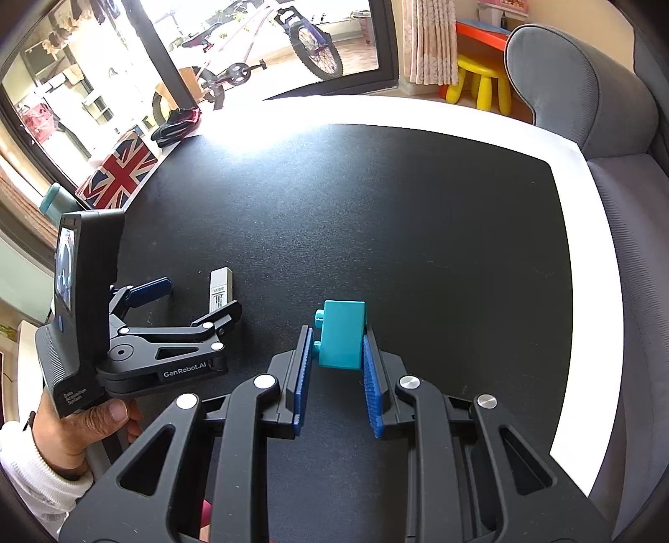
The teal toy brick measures 1.9 centimeters across.
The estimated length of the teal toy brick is 3.1 centimeters.
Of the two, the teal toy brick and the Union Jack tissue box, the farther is the Union Jack tissue box.
